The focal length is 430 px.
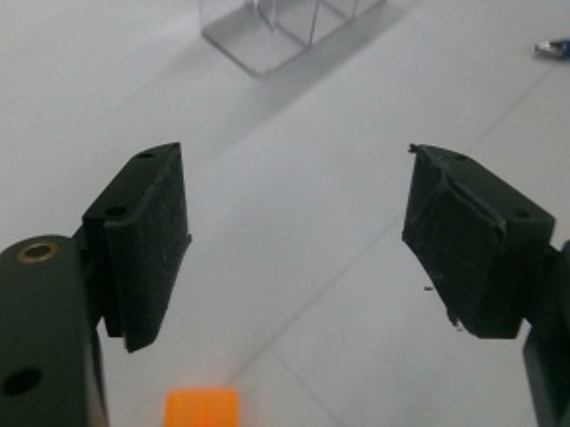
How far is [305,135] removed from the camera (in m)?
0.233

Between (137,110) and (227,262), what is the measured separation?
0.105 metres

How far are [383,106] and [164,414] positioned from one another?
0.195 metres

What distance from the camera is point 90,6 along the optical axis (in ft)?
0.893

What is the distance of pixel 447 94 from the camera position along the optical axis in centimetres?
25.8

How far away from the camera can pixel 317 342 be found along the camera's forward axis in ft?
0.587

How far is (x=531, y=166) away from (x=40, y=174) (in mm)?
260

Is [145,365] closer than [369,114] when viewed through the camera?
Yes

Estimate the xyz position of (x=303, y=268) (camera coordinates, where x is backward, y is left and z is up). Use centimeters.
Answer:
(-19.5, -0.8, -2.5)

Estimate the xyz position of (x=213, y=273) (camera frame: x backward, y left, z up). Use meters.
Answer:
(-0.190, 0.032, -0.027)

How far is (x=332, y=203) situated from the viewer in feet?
0.700

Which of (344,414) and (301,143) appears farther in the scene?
(301,143)

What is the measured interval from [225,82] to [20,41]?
12.9 cm

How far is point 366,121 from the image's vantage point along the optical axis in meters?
0.242

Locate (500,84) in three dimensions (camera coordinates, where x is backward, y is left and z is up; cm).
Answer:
(-26.6, -13.3, 8.0)

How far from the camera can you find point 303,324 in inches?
7.17

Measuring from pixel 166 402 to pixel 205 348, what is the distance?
0.030 metres

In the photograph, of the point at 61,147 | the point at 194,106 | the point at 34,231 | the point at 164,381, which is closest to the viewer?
the point at 164,381

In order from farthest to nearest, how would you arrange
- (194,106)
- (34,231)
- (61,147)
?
(194,106)
(61,147)
(34,231)

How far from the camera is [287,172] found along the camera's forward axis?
22.0cm

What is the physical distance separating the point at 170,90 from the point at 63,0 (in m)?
0.110

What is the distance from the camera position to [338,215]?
0.689 feet

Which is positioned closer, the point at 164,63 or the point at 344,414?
the point at 344,414
